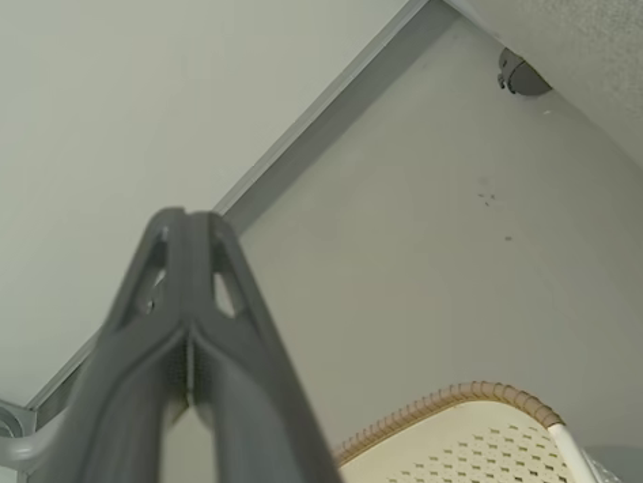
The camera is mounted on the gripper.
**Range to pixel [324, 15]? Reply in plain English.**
About 80.2 centimeters.

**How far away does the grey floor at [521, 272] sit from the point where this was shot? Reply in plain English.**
It's about 66.1 centimeters away.

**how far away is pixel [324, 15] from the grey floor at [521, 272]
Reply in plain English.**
That's roughly 37.0 centimeters.

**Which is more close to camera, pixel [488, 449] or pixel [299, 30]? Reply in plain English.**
Going with pixel [488, 449].

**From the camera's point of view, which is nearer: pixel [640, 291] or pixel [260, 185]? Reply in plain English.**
That's pixel [640, 291].

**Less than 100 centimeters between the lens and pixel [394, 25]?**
yes

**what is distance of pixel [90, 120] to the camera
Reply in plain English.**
It's about 80.1 centimeters away.

